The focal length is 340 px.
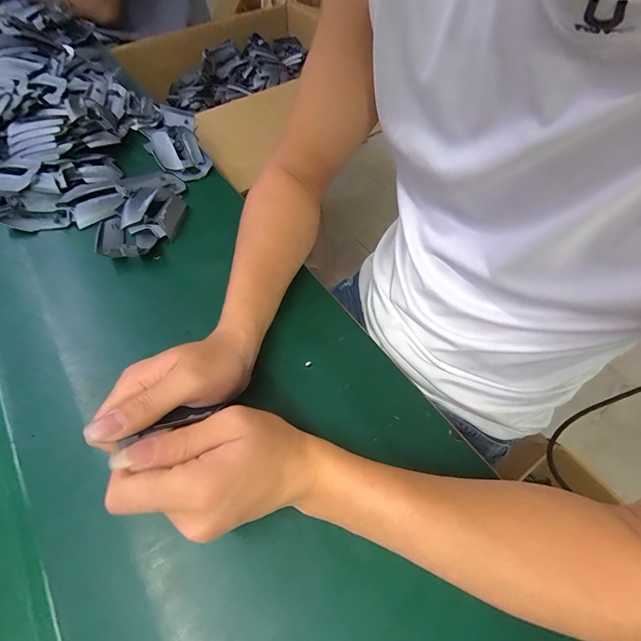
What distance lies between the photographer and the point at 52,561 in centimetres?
23.5

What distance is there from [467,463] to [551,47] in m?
0.26

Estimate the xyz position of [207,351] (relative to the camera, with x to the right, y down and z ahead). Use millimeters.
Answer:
(-81, 22, 244)

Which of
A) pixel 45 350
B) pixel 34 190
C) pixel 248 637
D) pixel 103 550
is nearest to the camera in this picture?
pixel 248 637

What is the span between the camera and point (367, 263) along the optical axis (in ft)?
1.62

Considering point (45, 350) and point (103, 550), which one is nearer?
point (103, 550)

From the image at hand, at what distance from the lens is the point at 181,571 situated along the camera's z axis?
22.8cm

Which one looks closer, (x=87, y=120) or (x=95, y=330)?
(x=95, y=330)

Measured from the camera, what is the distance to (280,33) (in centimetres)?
88.0

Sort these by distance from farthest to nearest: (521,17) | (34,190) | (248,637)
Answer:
1. (34,190)
2. (248,637)
3. (521,17)

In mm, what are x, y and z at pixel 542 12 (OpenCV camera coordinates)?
(100, -138, 154)

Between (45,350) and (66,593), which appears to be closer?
(66,593)

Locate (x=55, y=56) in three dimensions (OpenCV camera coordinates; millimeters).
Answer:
(-436, -434, 562)

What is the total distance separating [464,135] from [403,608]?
31.4cm

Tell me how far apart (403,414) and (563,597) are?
14.7cm

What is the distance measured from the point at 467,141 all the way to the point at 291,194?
173 millimetres

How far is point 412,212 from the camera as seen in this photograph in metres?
0.35

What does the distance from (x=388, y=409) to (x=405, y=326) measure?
0.11 m

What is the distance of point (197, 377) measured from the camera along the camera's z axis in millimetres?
227

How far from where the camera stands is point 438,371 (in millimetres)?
375

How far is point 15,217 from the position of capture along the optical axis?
0.40 meters

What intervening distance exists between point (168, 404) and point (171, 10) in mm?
1013

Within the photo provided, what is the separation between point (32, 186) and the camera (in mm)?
411
